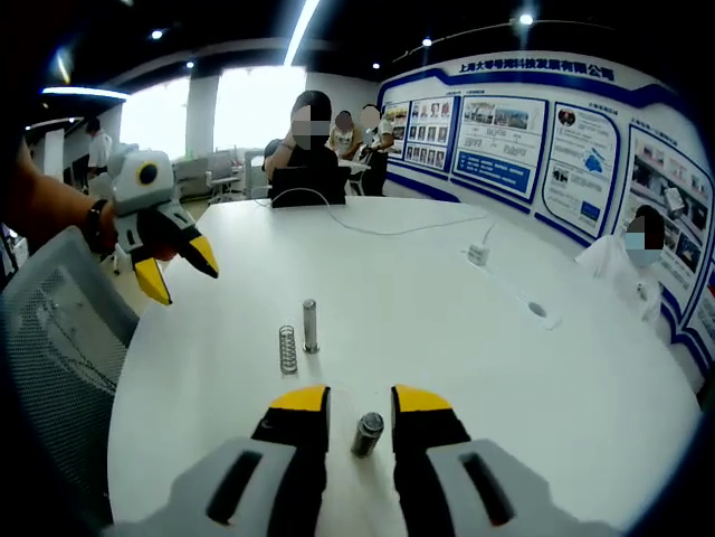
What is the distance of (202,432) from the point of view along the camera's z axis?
125 mm

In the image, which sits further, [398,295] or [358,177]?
[358,177]

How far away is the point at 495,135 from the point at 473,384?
2.623m

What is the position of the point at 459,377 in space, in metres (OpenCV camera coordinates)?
(0.100, 0.101, 0.208)

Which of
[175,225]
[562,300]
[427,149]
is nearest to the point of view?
[175,225]

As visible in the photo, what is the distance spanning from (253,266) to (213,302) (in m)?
0.098

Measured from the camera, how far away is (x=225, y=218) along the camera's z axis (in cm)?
53.1

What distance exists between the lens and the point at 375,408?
0.175 metres

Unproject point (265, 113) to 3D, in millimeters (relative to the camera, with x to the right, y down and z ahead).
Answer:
(-1790, -3061, 3374)

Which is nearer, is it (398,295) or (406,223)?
(398,295)

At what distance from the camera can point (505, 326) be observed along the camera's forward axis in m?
0.282

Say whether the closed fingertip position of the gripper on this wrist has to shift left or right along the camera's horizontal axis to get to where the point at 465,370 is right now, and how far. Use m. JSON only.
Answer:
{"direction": "right", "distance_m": 0.105}

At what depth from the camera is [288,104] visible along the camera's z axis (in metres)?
3.457

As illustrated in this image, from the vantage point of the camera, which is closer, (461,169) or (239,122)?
(461,169)

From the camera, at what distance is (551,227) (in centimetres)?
153.8

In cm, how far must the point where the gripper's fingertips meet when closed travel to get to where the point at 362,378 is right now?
8.1

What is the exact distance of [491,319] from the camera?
11.56 inches

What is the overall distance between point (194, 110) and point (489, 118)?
477.7 cm

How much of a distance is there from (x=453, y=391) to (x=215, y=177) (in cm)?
466.0

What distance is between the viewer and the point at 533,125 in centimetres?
138.9

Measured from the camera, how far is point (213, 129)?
311.4 centimetres

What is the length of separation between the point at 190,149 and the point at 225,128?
2.581 feet

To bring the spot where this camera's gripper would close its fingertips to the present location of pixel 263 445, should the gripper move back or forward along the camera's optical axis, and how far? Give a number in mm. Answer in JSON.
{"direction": "back", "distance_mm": 75}

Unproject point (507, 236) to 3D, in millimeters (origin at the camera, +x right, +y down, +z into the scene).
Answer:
(495, -136, 677)

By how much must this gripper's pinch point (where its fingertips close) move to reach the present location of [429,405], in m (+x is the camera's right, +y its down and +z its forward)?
(0.023, -0.011, -0.046)

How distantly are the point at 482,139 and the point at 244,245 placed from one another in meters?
2.681

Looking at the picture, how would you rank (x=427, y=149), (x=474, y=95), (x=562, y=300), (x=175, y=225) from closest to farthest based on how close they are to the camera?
1. (x=175, y=225)
2. (x=562, y=300)
3. (x=474, y=95)
4. (x=427, y=149)
